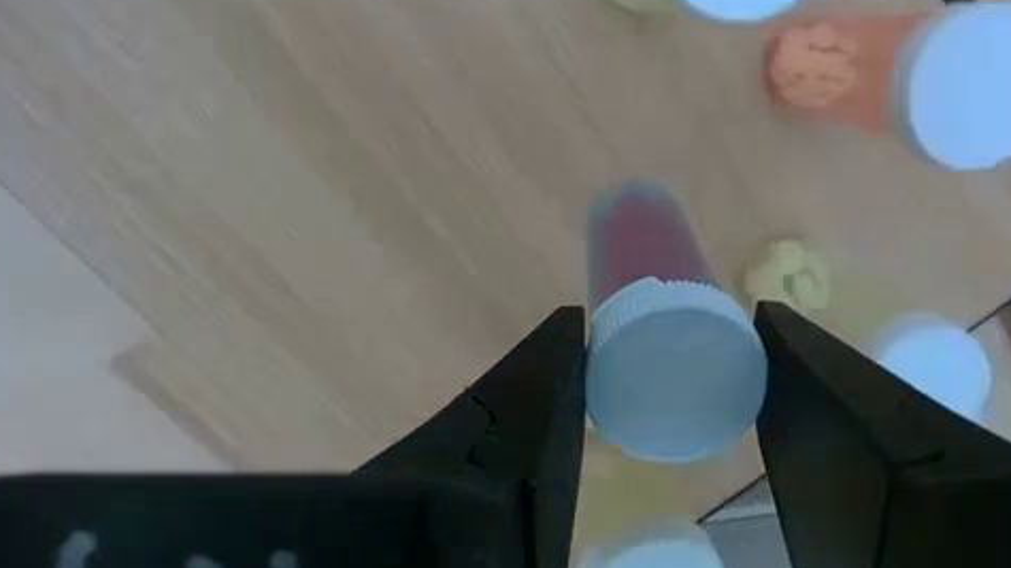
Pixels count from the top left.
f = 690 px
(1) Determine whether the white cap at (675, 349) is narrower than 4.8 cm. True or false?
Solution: true
